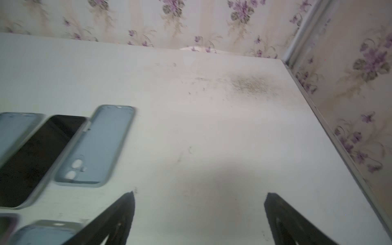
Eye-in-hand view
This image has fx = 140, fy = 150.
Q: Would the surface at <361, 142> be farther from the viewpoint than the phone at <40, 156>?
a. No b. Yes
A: b. Yes
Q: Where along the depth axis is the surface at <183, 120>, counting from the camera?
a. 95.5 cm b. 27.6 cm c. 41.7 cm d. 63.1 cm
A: b. 27.6 cm
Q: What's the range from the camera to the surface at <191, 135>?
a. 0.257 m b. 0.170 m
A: a. 0.257 m
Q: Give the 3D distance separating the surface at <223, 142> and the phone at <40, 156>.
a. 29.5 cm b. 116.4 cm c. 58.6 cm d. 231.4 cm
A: a. 29.5 cm
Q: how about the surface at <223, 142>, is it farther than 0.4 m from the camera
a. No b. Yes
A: a. No
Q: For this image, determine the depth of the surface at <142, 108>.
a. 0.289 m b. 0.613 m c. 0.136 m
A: a. 0.289 m
